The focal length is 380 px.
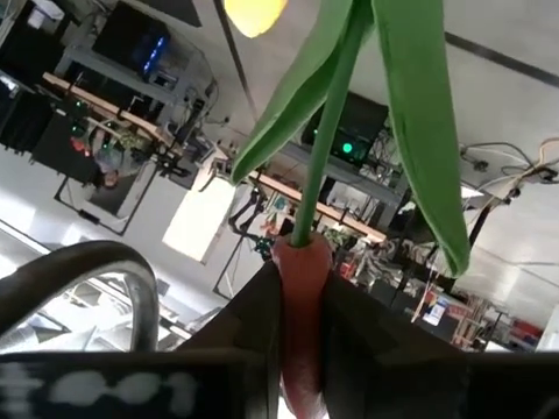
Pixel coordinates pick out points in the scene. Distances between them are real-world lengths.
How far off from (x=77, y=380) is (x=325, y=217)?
9.550ft

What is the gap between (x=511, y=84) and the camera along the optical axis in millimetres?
1906

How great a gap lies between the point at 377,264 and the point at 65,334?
2684 mm

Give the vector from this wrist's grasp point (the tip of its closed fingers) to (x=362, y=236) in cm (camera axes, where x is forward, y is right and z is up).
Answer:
(289.8, 64.7, -19.6)

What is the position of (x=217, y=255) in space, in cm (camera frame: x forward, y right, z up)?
(419.7, -70.3, -51.4)

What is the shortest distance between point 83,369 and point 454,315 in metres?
3.321

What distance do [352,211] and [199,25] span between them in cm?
188.9

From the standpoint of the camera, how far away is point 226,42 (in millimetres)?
2944

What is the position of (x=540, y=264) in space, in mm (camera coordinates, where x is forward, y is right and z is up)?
(4161, 2822, -599)

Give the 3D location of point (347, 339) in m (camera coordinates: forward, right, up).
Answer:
(0.068, 0.012, -0.023)

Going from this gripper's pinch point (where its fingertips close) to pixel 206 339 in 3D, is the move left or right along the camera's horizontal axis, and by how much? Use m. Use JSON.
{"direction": "left", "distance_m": 0.017}

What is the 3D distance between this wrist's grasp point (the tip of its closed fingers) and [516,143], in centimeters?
272.5

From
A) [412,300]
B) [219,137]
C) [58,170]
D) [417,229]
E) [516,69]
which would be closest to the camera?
[516,69]

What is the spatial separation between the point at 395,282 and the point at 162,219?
2.621 m

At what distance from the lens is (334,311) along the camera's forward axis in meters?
0.076

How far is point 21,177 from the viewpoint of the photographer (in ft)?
12.926

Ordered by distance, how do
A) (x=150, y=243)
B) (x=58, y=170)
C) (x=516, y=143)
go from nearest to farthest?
(x=516, y=143)
(x=58, y=170)
(x=150, y=243)

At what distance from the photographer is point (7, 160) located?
3956 mm

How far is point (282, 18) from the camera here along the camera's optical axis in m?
2.282

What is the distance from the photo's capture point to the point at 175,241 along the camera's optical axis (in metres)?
4.315

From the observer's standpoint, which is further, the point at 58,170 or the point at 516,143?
the point at 58,170

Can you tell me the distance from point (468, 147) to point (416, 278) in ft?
3.377

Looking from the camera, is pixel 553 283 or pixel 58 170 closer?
pixel 58 170

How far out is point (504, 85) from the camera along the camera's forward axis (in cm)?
193.7

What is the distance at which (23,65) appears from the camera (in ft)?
11.226

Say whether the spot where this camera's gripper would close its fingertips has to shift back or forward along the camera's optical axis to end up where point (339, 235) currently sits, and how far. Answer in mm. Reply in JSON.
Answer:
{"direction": "forward", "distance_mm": 2930}

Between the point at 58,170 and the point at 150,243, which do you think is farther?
the point at 150,243
